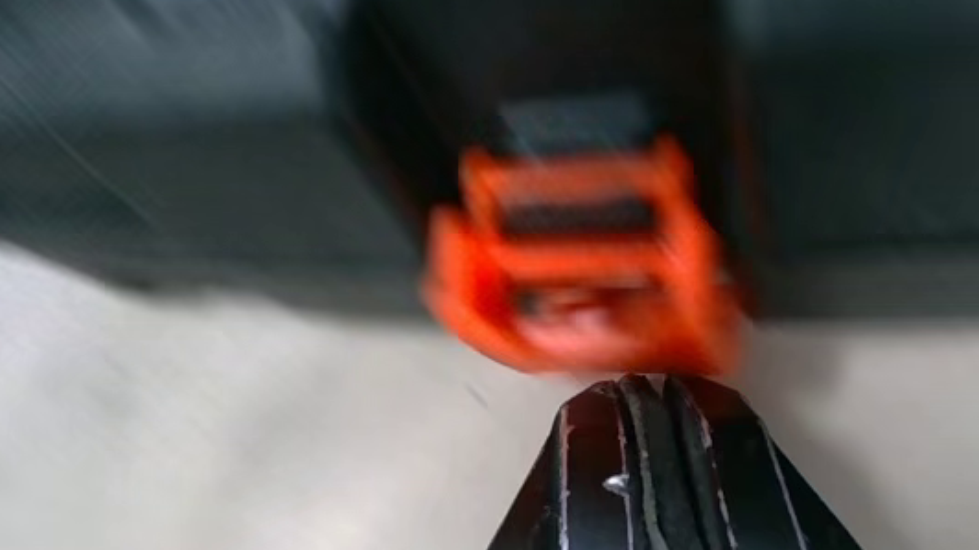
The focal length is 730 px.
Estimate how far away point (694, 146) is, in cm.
7.4
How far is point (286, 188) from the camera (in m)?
0.082
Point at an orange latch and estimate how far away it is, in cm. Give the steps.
Location: (578, 262)
Edges: (581, 157), (581, 370)
Size in pixels = 370 − 157 = 213 px
Real size ≈ 2.3 cm
Distance = focal length × real size ÷ size in pixels = 730 × 2.3 ÷ 213 = 7.9 cm
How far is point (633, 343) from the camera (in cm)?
7.7
